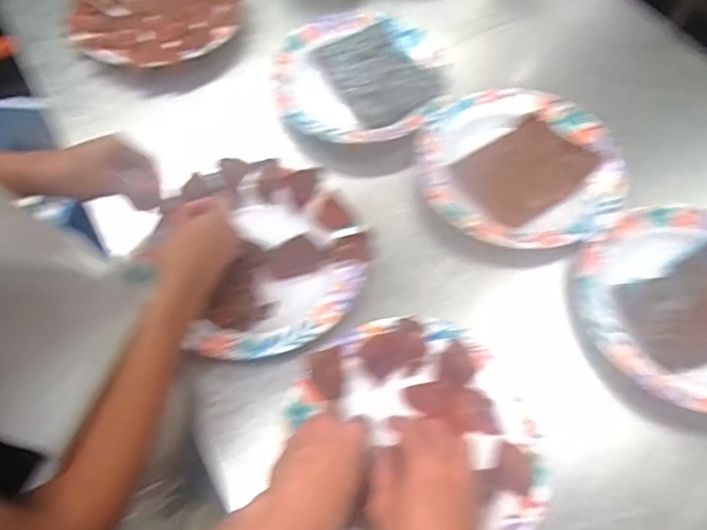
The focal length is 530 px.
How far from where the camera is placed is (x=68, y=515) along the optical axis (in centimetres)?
34.8

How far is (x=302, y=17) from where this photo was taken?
87.9 centimetres

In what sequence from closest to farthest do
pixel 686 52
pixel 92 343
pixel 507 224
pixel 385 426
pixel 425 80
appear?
1. pixel 92 343
2. pixel 385 426
3. pixel 507 224
4. pixel 425 80
5. pixel 686 52

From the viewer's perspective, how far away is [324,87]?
30.46 inches

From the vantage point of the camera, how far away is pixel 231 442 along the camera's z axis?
1.774ft

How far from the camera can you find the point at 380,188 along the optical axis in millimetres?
658

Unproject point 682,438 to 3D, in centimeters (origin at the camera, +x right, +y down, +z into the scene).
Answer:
(33.5, 17.7, 54.4)

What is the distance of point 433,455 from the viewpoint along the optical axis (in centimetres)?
42.1

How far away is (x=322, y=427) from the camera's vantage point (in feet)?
1.518

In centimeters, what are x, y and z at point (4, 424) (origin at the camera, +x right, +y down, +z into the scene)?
(-22.0, 10.1, 33.7)

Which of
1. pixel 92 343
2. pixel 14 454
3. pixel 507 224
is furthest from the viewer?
pixel 507 224

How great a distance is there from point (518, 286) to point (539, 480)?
222mm

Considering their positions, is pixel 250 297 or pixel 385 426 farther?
pixel 250 297

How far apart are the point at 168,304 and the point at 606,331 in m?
0.449

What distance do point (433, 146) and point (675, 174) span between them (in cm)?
40.1

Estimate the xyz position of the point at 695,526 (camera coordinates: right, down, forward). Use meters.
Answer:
(0.319, 0.244, 0.497)

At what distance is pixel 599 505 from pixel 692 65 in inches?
26.59

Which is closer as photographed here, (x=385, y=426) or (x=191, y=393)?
(x=385, y=426)

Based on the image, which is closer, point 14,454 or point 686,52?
point 14,454

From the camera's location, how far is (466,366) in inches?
21.85

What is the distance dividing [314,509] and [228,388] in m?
0.197

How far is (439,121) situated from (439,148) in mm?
45

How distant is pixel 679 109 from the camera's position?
808 millimetres
